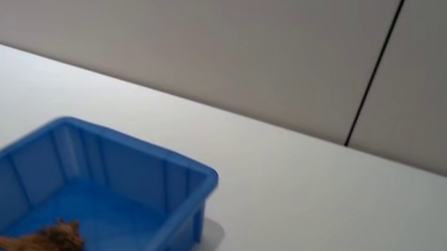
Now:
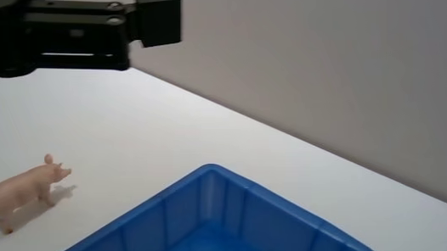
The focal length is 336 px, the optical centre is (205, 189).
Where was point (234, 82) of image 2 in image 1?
[102, 47]
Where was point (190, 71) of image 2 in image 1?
[57, 40]
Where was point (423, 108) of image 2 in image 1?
[266, 49]
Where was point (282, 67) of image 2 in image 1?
[143, 25]
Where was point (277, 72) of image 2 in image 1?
[139, 31]
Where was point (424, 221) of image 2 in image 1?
[281, 150]
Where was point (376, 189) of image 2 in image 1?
[240, 130]
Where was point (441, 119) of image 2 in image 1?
[282, 57]
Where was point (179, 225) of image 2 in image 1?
[40, 183]
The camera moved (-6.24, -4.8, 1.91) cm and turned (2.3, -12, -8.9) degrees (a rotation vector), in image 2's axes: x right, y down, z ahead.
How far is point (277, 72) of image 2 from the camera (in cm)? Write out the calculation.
Match in image 1: (139, 31)
Lens distortion: small
With the camera's turn undone = (139, 31) rotated by (-2.3, 12, 8.9) degrees = (234, 46)
Shift in x = 234 − 277 = -43 px
Pixels from centre = 234 − 205 = 29 px
Depth = (focal length × move right − pixels from centre × move ahead) ÷ shift = (336 × (-6.24) − 29 × 1.91) ÷ (-43) = (-2096.64 − 55.39) ÷ (-43) = -2152.03 ÷ (-43) = 50.0 cm
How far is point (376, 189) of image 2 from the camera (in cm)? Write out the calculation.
Match in image 1: (240, 130)
Lens distortion: small
With the camera's turn undone = (240, 130) rotated by (-2.3, 12, 8.9) degrees = (321, 153)
Shift in x = 321 − 376 = -55 px
Pixels from centre = 321 − 205 = 116 px
Depth = (focal length × move right − pixels from centre × move ahead) ÷ shift = (336 × (-6.24) − 116 × 1.91) ÷ (-55) = (-2096.64 − 221.56) ÷ (-55) = -2318.2 ÷ (-55) = 42.1 cm
